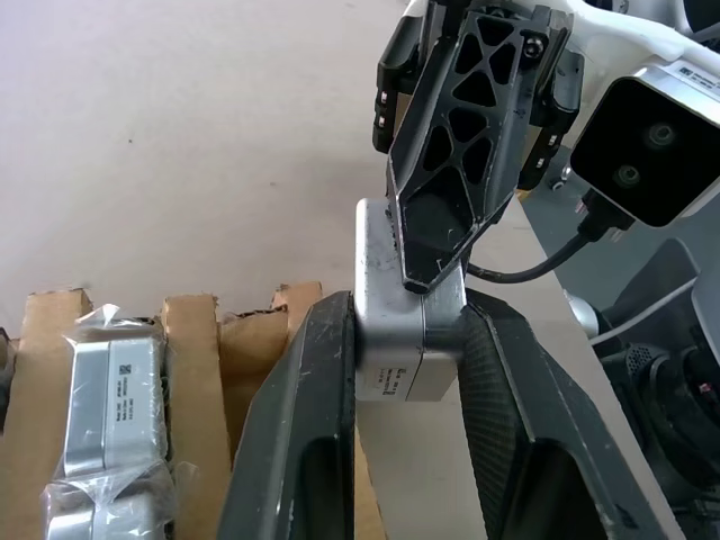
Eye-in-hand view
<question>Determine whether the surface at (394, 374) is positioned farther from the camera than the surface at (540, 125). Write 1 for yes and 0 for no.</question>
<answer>0</answer>
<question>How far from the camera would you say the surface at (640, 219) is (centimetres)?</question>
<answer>Approx. 14.2 cm</answer>
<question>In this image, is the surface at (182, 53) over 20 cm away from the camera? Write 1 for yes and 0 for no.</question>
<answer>1</answer>
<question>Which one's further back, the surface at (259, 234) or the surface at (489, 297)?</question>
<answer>The surface at (259, 234)</answer>
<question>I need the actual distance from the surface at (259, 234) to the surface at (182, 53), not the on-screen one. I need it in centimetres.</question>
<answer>Approx. 17.7 cm</answer>
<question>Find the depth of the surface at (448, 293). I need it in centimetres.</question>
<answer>Approx. 8.8 cm</answer>
